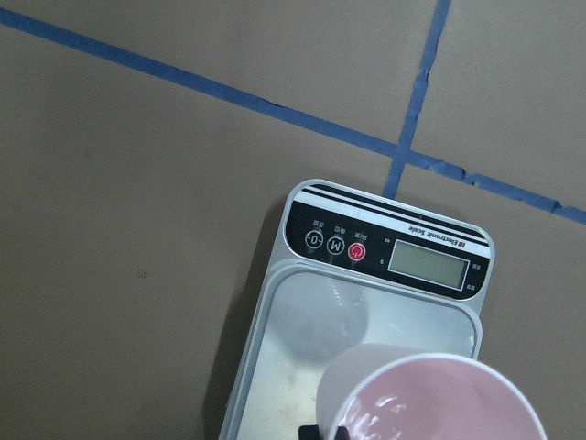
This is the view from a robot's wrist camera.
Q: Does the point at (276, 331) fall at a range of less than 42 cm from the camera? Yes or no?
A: Yes.
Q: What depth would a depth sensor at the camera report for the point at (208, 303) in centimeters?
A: About 28.4 cm.
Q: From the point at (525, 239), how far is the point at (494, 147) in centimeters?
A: About 7.2 cm.
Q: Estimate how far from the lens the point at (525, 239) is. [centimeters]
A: About 31.5 cm.
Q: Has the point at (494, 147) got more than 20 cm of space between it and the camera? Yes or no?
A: Yes.
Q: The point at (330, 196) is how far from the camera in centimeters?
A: About 27.5 cm.
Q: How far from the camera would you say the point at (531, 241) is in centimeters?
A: About 31.5 cm.
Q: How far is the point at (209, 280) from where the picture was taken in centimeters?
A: About 28.4 cm.
